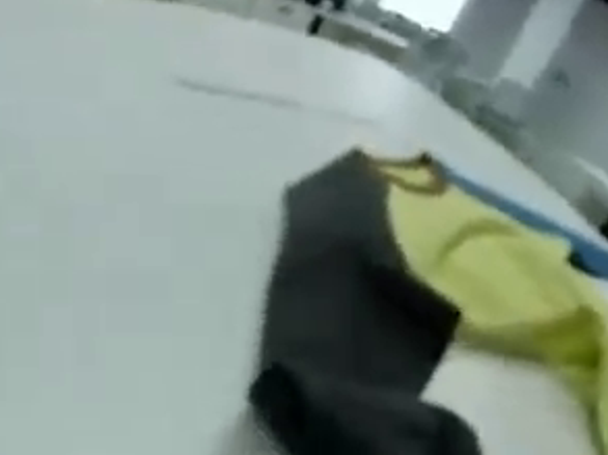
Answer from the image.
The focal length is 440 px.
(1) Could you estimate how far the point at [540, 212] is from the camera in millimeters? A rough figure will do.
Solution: 597
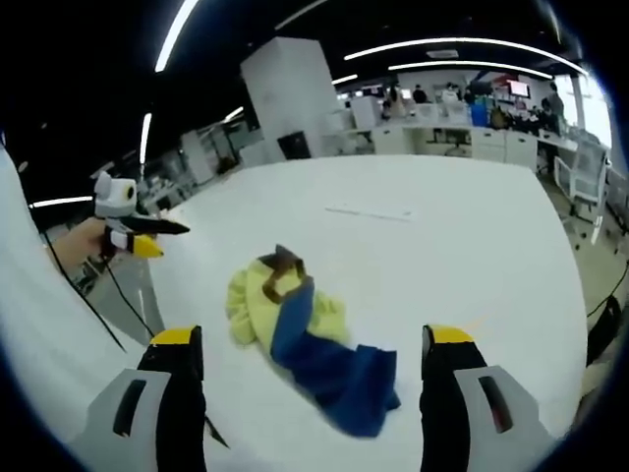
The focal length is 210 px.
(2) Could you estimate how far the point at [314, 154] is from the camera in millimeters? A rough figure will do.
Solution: 2960
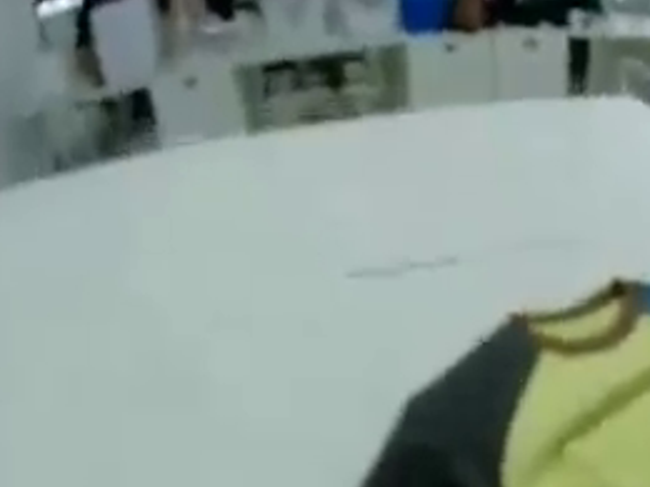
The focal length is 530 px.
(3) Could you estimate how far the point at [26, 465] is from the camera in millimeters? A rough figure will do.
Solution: 374
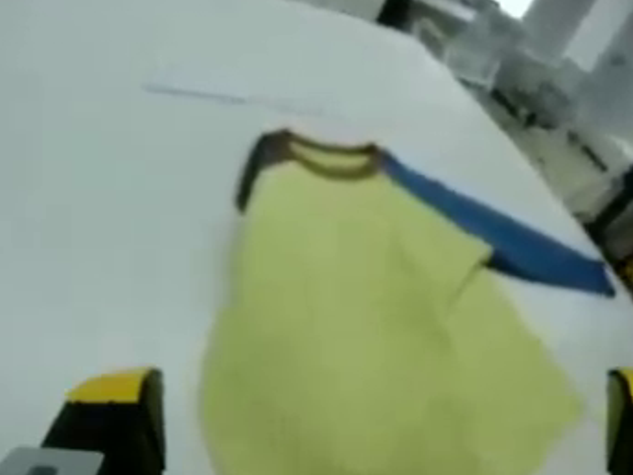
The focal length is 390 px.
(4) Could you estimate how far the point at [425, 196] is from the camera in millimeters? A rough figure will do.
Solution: 481
